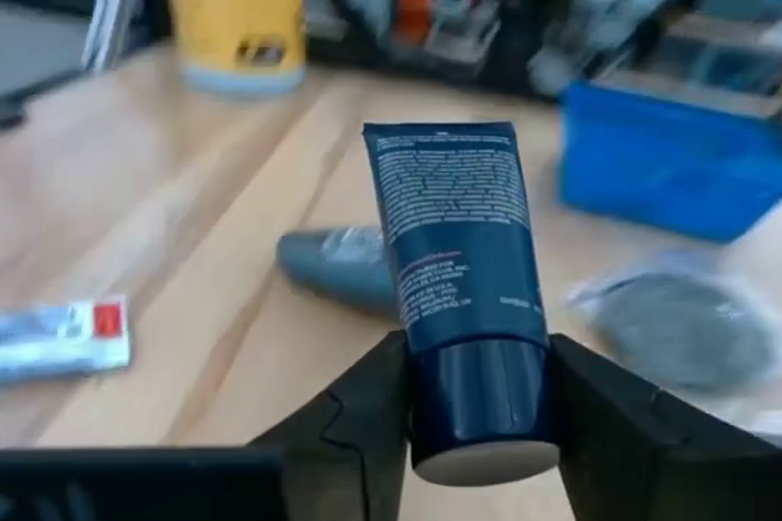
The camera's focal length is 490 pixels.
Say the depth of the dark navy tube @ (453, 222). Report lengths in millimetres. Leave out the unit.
99
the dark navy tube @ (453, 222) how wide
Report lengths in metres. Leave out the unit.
0.028
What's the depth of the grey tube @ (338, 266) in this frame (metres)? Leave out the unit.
0.207
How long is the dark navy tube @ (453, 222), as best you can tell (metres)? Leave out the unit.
0.078
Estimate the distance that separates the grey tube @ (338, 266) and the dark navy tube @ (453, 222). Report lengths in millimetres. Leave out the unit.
117
